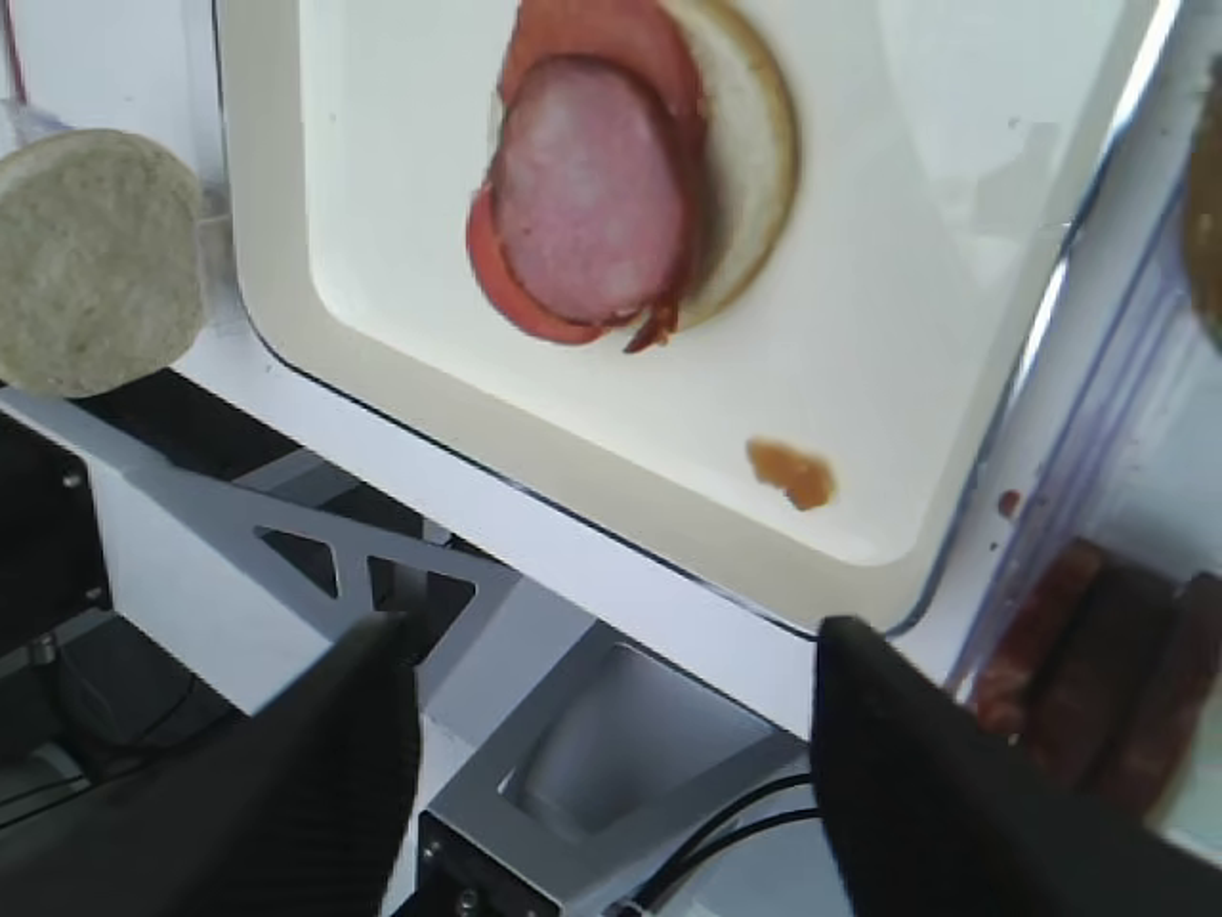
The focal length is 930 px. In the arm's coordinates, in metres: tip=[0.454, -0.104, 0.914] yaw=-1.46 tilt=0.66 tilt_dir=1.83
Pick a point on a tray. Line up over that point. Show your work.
Tray: at (867, 354)
Going straight down, the gripper lands at: (972, 365)
Offset right in the image ~ -0.024 m
Offset up in the image ~ -0.002 m
Image right, in the arm's axes = (cos(yaw), sin(yaw)) = (cos(-1.46), sin(-1.46)) = (0.111, -0.994)
Image up, in the arm's axes = (-sin(yaw), cos(yaw)) = (0.994, 0.111)
Move = offset right * image right + offset up * image up = -0.024 * (0.111, -0.994) + (-0.002) * (0.994, 0.111) = (-0.005, 0.024) m
Goal = tip + move = (0.454, -0.104) + (-0.005, 0.024) = (0.449, -0.080) m
Distance to move = sqrt((-0.005)**2 + 0.024**2) = 0.025 m
Lined up to begin with (within 0.02 m)? 0.025 >= 0.02, so no
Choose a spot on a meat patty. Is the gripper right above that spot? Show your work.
Meat patty: at (592, 199)
Going straight down, the gripper lands at: (972, 365)
Offset right in the image ~ -0.079 m
Offset up in the image ~ 0.034 m
Image right, in the arm's axes = (cos(yaw), sin(yaw)) = (cos(-1.46), sin(-1.46)) = (0.111, -0.994)
Image up, in the arm's axes = (-sin(yaw), cos(yaw)) = (0.994, 0.111)
Move = offset right * image right + offset up * image up = -0.079 * (0.111, -0.994) + 0.034 * (0.994, 0.111) = (0.025, 0.082) m
Goal = tip + move = (0.454, -0.104) + (0.025, 0.082) = (0.479, -0.022) m
Distance to move = sqrt(0.025**2 + 0.082**2) = 0.086 m
Lined up (within 0.02 m)? 0.086 >= 0.02, so no
